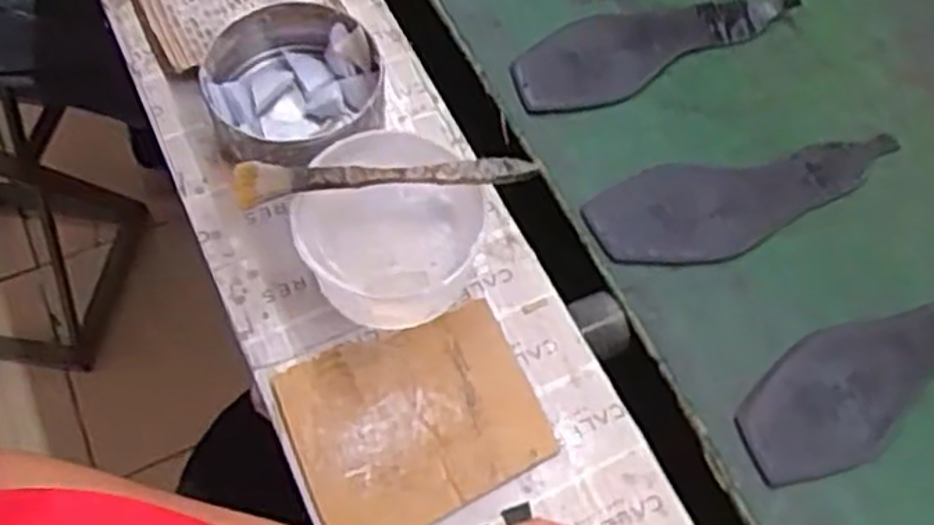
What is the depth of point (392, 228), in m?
0.546
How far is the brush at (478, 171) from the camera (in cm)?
56.4
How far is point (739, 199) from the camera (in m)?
0.660
